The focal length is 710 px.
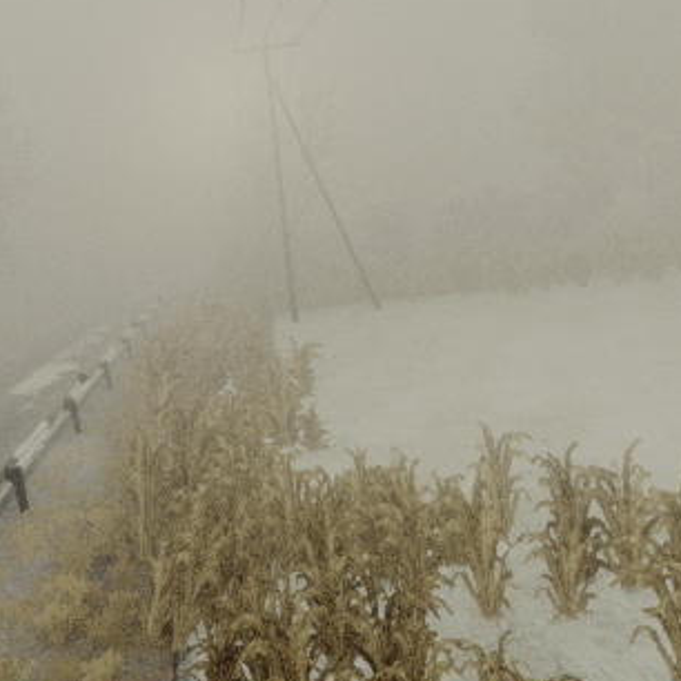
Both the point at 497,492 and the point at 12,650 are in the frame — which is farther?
the point at 497,492

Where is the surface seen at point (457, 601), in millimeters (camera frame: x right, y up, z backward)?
(1354, -3260, -9678)

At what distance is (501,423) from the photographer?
16467 millimetres

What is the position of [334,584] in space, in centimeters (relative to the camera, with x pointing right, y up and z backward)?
(-13, -254, -781)

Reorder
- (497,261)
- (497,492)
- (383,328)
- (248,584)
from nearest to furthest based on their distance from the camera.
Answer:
1. (248,584)
2. (497,492)
3. (383,328)
4. (497,261)

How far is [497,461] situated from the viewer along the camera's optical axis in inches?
419

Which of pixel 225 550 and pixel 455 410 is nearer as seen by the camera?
pixel 225 550

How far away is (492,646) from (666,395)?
32.6 feet

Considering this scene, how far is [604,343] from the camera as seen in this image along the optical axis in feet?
71.7

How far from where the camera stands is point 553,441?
15.0 metres

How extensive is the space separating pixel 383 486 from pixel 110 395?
47.7 feet

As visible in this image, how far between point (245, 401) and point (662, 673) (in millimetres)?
8346

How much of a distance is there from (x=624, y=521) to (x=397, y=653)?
11.3 ft

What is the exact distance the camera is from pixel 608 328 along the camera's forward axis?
23.5m

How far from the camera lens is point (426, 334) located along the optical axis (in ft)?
87.0

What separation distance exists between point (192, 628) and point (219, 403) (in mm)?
9094

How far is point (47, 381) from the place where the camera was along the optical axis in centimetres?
2409

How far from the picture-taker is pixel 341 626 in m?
7.78

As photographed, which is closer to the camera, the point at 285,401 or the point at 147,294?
the point at 285,401

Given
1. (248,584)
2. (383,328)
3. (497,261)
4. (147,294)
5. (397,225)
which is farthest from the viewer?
(147,294)

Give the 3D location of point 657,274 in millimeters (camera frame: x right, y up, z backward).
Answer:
(11262, 2545, -28649)
